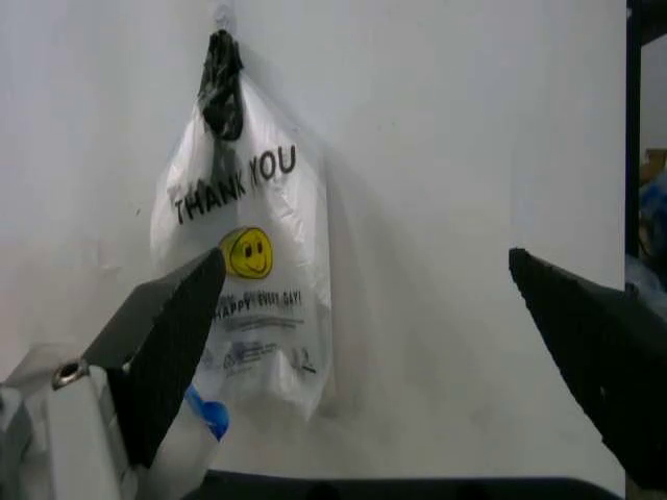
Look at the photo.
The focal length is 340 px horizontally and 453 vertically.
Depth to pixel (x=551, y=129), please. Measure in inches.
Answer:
I'd say 16 inches.
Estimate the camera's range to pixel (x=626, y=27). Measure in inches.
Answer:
Roughly 15 inches.
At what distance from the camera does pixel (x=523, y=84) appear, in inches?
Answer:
Pixel (x=523, y=84) sits about 16 inches away.
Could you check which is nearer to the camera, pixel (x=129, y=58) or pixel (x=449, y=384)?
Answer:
Pixel (x=449, y=384) is the nearer one.
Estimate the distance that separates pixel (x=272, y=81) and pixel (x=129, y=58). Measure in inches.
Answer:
Roughly 11 inches in a straight line.
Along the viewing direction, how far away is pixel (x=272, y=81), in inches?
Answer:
I'd estimate 20 inches.
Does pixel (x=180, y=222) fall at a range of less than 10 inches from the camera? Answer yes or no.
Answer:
no
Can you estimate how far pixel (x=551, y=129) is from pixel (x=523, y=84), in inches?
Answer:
Estimated: 2 inches.
